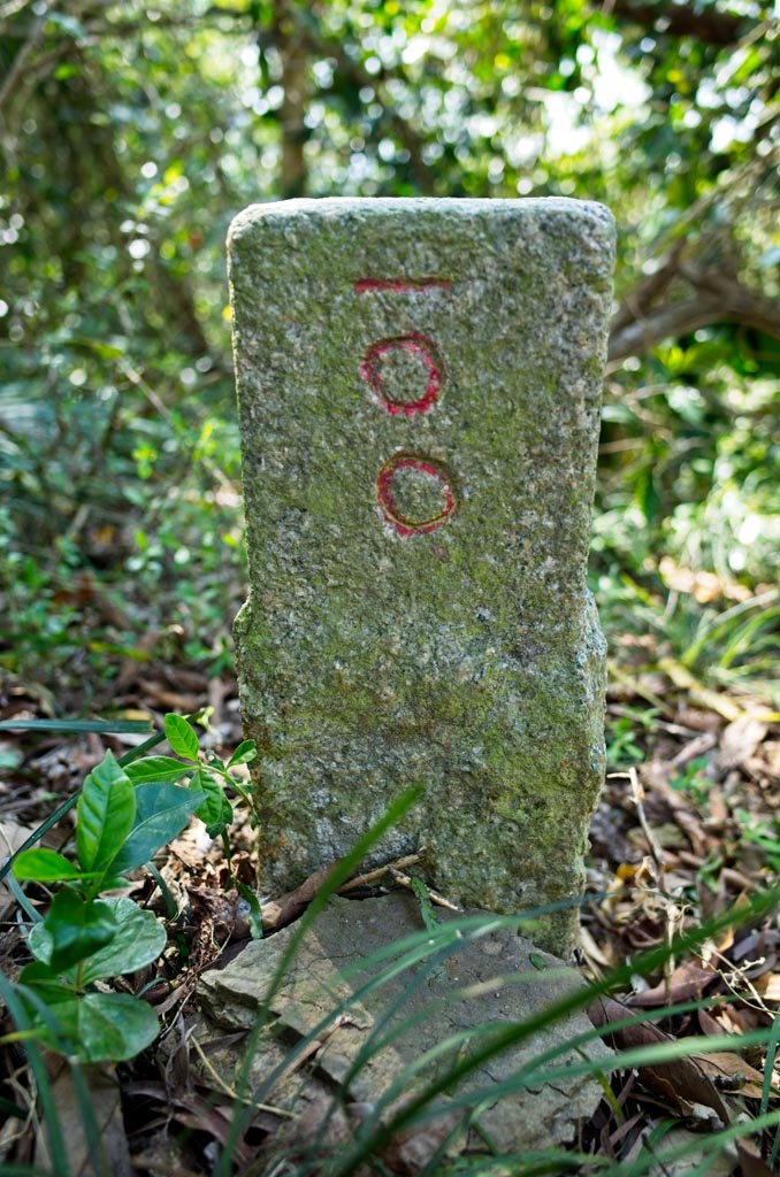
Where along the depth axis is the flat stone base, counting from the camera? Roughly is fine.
70 centimeters
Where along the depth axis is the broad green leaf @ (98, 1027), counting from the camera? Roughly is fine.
65 centimeters
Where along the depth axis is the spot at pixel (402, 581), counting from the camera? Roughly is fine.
74 centimeters
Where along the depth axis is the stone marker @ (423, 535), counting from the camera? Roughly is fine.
74 centimeters
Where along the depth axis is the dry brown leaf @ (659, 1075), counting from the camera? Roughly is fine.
74 centimeters
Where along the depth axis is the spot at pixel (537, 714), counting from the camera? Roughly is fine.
76 centimeters
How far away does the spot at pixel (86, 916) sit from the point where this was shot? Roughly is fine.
64 centimeters
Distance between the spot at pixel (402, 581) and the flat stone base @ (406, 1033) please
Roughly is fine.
26 centimeters
